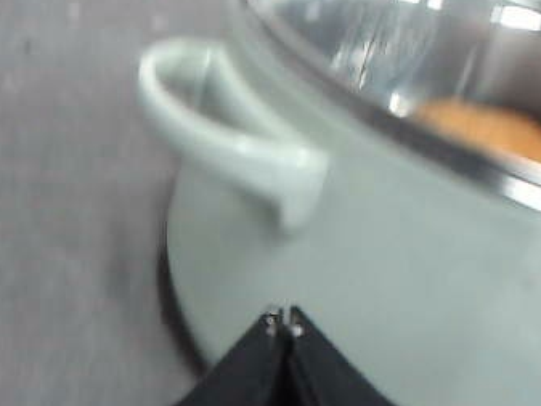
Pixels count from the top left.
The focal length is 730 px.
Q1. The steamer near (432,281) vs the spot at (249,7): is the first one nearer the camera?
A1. yes

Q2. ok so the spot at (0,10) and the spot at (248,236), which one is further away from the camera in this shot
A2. the spot at (0,10)

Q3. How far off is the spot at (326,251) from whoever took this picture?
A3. 19.8 centimeters

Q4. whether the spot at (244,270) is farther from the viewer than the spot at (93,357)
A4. no

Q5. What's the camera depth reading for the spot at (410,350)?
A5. 19.5 centimeters

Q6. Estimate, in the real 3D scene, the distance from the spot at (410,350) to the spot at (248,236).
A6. 5.7 centimeters

